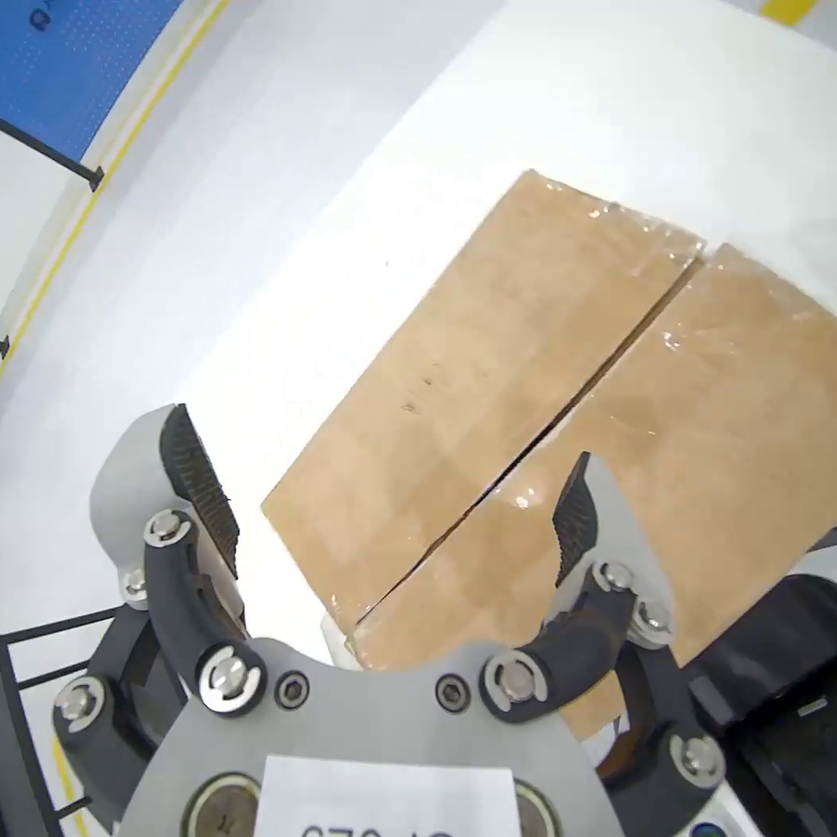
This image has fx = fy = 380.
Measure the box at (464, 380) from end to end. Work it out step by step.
Actual size ≈ 30.9 cm
Edge pixels: (297, 565), (622, 207)
Apparent size = √((622 - 297)² + (565 - 207)²) = 484 px
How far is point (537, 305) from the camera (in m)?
0.23
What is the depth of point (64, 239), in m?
2.35
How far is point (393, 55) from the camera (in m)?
1.30
